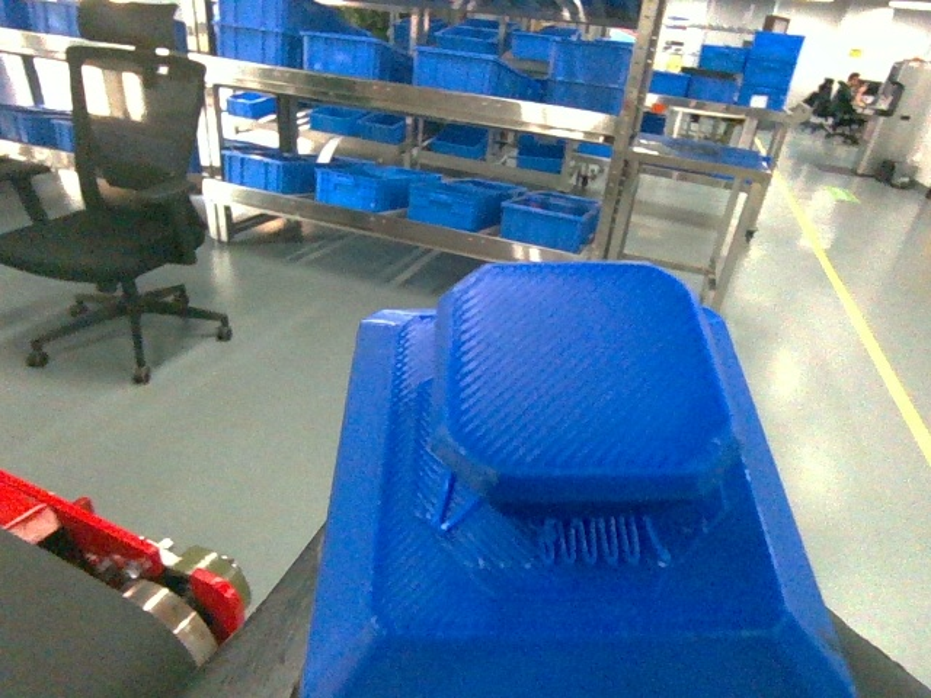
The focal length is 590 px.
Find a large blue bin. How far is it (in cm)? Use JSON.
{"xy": [560, 522], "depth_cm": 6.2}
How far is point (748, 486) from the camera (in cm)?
6.7
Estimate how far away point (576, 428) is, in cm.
6.1
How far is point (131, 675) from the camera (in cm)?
35.7
